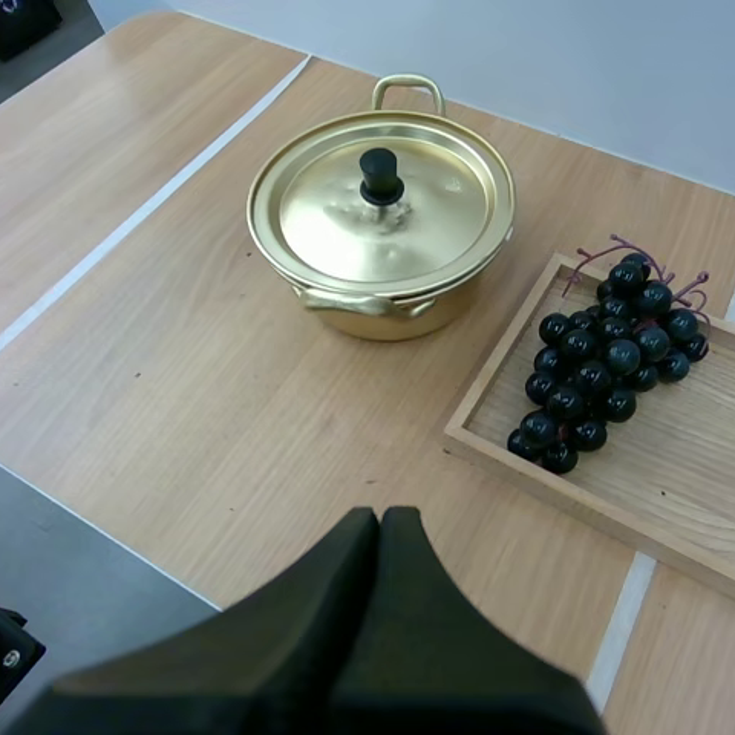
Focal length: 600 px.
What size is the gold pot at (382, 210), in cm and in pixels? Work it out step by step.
Physical span ≈ 16.6 cm
Edges: (320, 126), (463, 309)
Span in the image = √((463 − 320)² + (309 − 126)²) = 232 px
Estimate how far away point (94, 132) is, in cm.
53.4
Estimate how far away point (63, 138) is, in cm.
52.9
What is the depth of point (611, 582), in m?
0.328
